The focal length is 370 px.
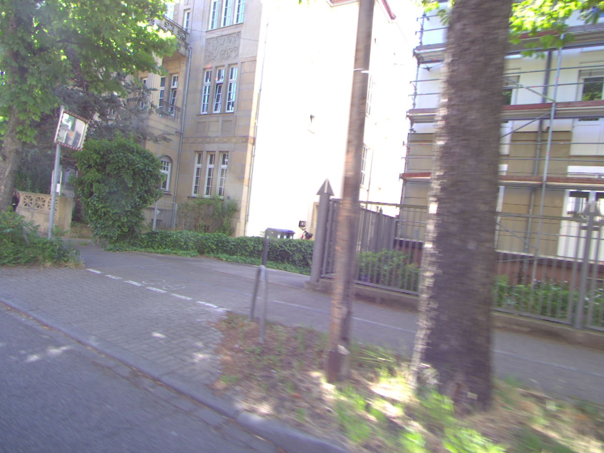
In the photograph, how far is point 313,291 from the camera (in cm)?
826

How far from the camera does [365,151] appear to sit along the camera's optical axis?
3.55 meters

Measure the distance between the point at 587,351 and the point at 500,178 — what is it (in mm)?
4315

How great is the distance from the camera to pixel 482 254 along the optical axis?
287 centimetres

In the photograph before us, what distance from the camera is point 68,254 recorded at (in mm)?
8464

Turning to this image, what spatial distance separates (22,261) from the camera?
7869 millimetres

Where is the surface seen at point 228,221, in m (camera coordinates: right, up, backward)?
(-3.36, 0.22, -17.36)

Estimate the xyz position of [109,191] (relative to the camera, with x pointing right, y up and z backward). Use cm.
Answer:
(-574, 101, -1143)

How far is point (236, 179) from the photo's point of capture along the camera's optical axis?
17448 millimetres

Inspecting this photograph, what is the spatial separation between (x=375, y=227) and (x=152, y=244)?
7354 millimetres

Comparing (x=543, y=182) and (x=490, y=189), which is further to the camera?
(x=543, y=182)

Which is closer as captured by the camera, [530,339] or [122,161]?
[530,339]

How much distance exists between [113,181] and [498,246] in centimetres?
1116

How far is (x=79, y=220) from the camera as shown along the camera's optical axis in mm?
14911

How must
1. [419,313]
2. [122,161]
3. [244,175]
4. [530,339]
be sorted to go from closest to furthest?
[530,339] → [419,313] → [122,161] → [244,175]

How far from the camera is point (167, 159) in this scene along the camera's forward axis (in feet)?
63.0

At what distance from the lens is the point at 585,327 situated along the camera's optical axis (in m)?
6.85

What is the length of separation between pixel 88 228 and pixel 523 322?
1450 centimetres

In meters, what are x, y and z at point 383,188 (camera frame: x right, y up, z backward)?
(5.37, 2.40, -24.30)

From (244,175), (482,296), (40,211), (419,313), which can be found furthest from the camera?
(244,175)

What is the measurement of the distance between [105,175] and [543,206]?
12.8 metres

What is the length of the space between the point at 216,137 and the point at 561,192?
1432cm
